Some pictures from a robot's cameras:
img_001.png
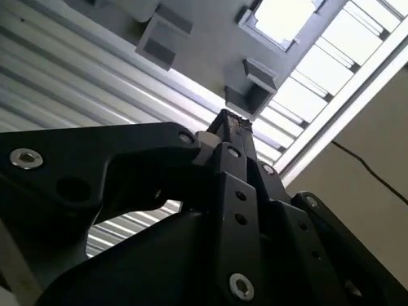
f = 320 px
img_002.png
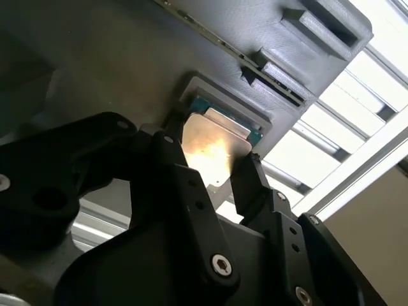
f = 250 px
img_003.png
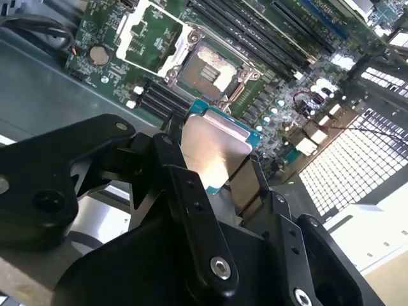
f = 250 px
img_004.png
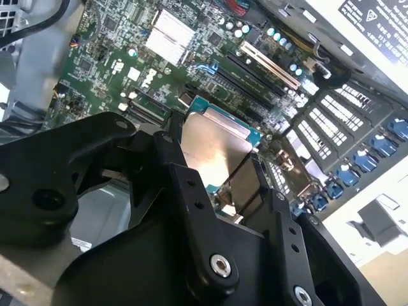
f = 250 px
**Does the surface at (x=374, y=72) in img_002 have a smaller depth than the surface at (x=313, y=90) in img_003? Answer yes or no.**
Yes

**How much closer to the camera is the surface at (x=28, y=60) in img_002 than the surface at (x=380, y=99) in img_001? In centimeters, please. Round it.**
105 cm

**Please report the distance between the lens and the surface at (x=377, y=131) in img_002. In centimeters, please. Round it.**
18 cm

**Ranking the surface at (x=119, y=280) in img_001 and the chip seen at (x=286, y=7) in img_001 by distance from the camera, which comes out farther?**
The chip seen at (x=286, y=7) in img_001

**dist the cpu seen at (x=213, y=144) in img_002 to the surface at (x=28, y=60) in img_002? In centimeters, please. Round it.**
12 cm

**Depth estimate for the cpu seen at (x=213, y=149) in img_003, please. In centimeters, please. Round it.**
14 cm

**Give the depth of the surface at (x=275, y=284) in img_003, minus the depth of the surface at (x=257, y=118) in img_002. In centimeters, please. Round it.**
-8 cm

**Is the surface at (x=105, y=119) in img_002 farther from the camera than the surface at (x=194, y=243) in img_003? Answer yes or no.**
Yes

